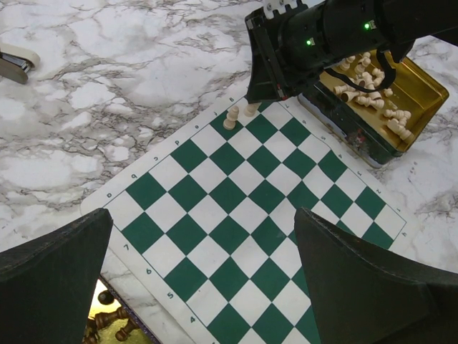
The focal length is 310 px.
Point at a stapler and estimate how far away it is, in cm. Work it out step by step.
Position in the image: (8, 60)
Edges: (0, 75), (12, 45)
Apparent size = √((12 - 0)² + (75 - 45)²) = 32 px
Physical size ≈ 4.2 cm
Distance from the camera = focal length · physical size / apparent size = 310 · 4.2 / 32 = 40.7 cm
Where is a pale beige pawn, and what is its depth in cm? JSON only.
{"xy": [230, 122], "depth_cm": 43.2}
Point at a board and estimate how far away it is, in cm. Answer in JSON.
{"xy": [202, 202], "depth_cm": 39.3}
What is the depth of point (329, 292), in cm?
10.5
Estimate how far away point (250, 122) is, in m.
0.454
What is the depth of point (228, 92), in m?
0.468
